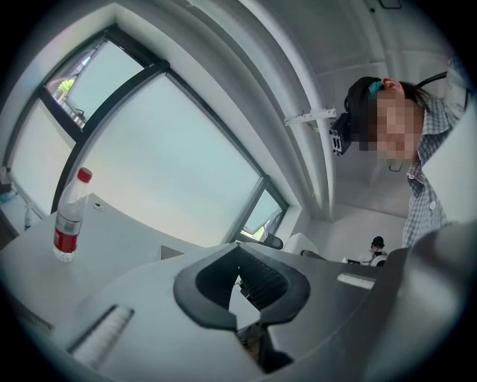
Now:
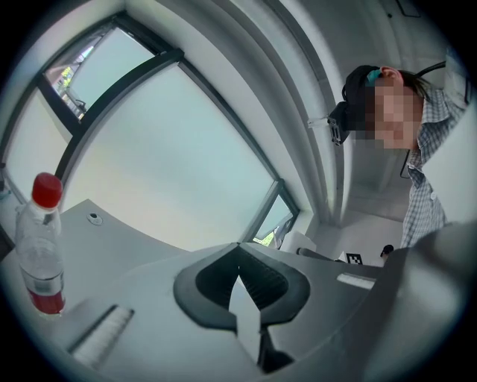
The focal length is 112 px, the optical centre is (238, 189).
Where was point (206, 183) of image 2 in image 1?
[194, 181]
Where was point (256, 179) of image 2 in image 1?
[242, 176]
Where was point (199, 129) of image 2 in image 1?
[186, 132]
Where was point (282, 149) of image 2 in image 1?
[263, 147]
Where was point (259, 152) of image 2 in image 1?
[244, 151]
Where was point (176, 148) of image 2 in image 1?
[166, 150]
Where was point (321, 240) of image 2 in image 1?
[313, 234]
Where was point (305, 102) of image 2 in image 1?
[280, 103]
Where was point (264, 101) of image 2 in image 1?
[242, 105]
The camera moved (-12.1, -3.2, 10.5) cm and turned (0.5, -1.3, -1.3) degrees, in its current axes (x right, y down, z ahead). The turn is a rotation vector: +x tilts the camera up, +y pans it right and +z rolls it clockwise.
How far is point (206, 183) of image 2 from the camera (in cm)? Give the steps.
Match in image 1: (194, 181)
Lens distortion: small
Without the rotation = (194, 181) rotated by (-0.5, 1.3, 1.3) degrees = (197, 181)
Shift in x = 197 - 206 = -9 px, too small to triangulate
Depth: about 90.9 cm
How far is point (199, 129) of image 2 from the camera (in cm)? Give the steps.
Match in image 1: (186, 132)
Lens distortion: too large to triangulate
Depth: about 79.4 cm
